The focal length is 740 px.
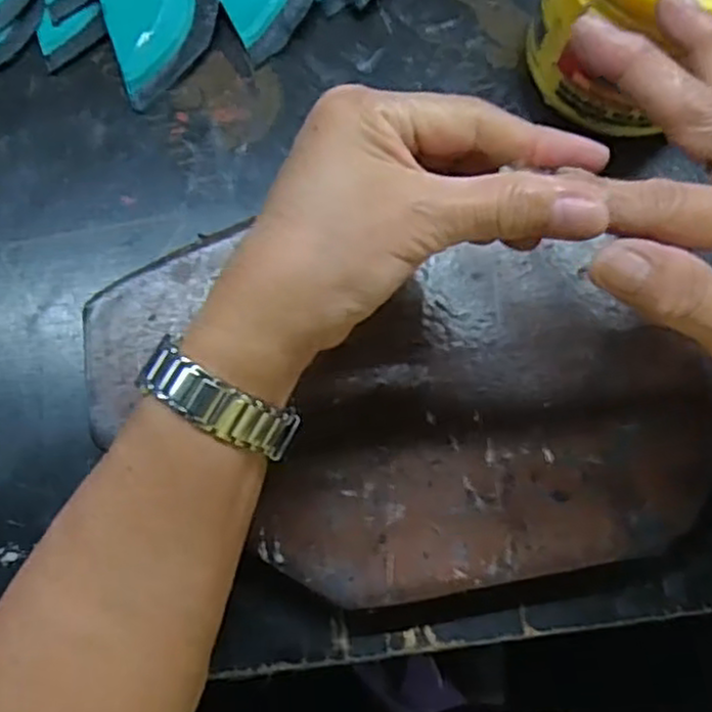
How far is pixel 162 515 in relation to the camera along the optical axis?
0.775 ft

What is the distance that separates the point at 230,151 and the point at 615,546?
25.2 cm

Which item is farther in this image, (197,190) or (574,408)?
(197,190)

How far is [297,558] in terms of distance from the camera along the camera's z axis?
0.299 m

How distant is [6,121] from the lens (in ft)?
1.199

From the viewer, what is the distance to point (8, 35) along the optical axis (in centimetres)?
37.5

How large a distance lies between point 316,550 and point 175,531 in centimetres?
7.7

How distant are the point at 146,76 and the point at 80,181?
65 millimetres

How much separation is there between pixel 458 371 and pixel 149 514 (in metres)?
0.150

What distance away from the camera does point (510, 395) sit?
1.065ft

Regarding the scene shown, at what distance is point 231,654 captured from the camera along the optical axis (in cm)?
30.4

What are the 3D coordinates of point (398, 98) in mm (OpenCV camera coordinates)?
(13, -84, 244)

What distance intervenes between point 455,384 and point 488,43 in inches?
7.58

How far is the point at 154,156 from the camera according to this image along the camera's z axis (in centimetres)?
36.7

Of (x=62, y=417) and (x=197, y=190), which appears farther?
(x=197, y=190)

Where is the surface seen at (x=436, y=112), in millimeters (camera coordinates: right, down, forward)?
(25, -79, 244)

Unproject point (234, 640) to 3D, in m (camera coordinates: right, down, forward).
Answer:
(-0.051, 0.119, 0.307)

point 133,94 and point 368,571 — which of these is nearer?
point 368,571

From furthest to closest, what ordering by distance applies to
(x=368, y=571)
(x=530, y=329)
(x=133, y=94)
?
(x=133, y=94)
(x=530, y=329)
(x=368, y=571)

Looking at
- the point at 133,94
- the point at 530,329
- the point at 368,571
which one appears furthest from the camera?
the point at 133,94

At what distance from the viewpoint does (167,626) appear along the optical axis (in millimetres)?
237

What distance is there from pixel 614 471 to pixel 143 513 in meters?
0.193

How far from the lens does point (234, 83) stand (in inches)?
15.04
